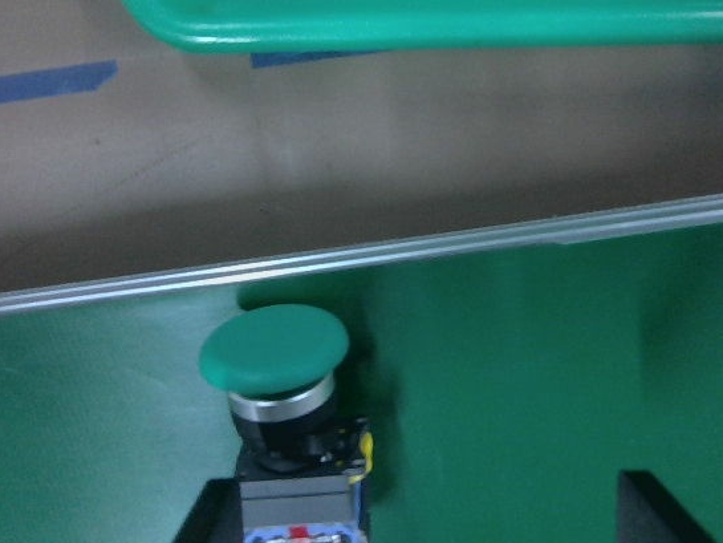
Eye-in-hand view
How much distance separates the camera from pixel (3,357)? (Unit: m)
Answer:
0.199 m
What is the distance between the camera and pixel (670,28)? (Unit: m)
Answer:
0.205 m
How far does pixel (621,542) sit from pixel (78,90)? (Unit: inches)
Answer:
8.8 in
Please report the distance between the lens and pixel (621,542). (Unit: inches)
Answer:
5.6 in
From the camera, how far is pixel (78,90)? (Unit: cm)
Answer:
22.5 cm
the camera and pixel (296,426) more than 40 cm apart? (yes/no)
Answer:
no
